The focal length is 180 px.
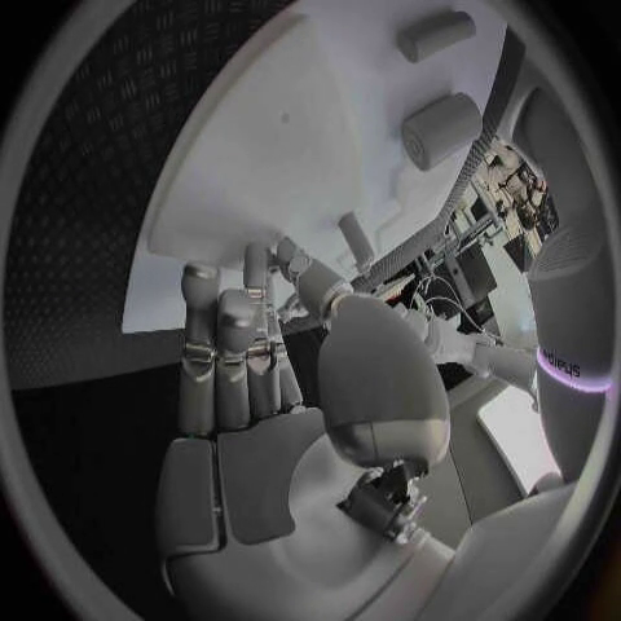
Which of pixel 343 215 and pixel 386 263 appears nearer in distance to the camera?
pixel 343 215

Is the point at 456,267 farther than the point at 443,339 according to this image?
Yes

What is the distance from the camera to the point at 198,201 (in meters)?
0.07

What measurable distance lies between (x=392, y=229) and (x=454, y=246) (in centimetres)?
114.9

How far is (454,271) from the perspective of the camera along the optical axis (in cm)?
93.2

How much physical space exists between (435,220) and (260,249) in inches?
16.71

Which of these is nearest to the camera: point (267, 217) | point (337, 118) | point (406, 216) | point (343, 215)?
point (337, 118)

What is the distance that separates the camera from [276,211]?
0.322 ft

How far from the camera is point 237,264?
0.12 meters

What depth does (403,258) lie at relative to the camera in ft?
1.59

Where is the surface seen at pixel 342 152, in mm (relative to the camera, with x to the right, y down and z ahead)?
(21, -74, 84)

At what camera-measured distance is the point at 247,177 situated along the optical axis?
0.230 feet

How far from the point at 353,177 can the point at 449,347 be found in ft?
1.56

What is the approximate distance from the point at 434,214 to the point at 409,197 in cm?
17.5

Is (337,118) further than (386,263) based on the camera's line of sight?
No

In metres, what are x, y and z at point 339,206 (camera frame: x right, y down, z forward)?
(0.026, -0.065, 0.124)

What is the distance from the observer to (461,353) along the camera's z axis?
0.36m

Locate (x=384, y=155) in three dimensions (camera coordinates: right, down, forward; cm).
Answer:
(6.0, -9.5, 10.5)

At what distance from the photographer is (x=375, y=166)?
0.11m

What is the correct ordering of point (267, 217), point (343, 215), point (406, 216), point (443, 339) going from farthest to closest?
point (443, 339) > point (406, 216) > point (343, 215) > point (267, 217)

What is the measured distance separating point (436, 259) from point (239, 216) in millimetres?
1358

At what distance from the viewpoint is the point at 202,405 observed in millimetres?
71

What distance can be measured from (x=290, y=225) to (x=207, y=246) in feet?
0.19
